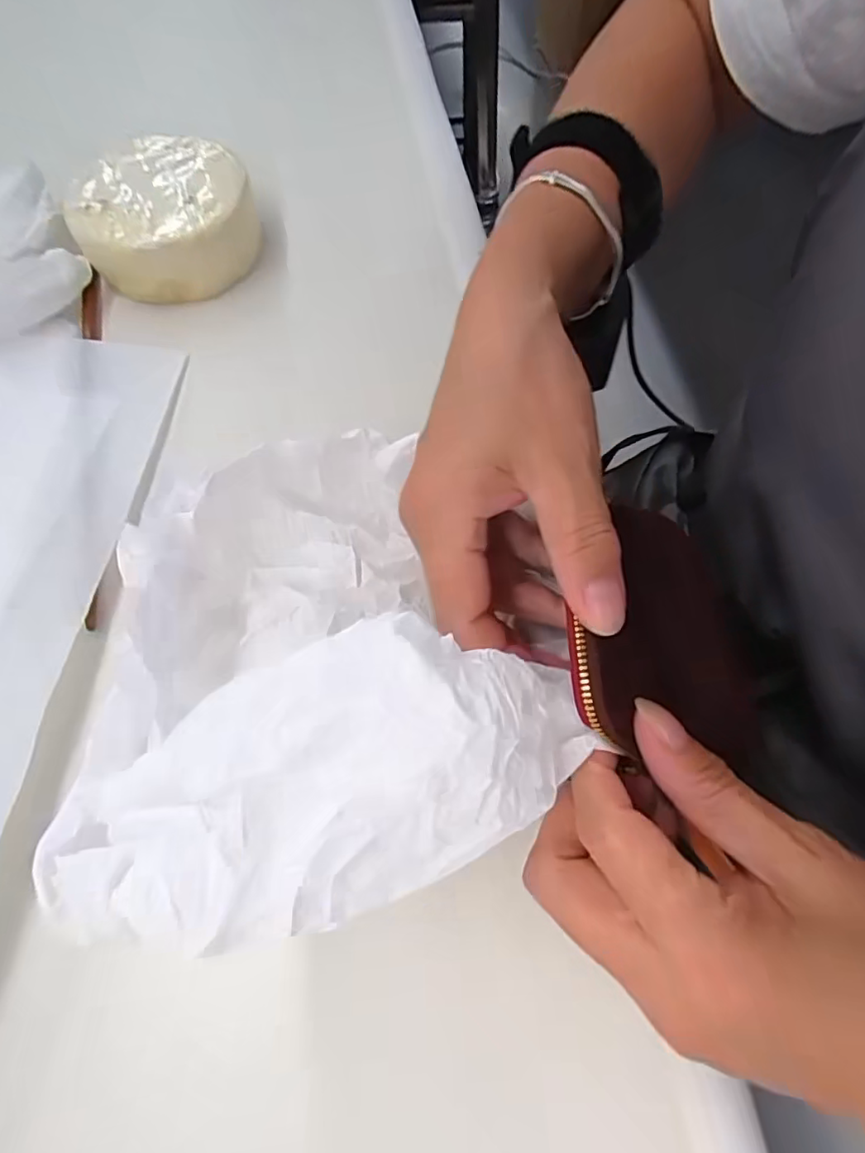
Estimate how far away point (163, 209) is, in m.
0.30
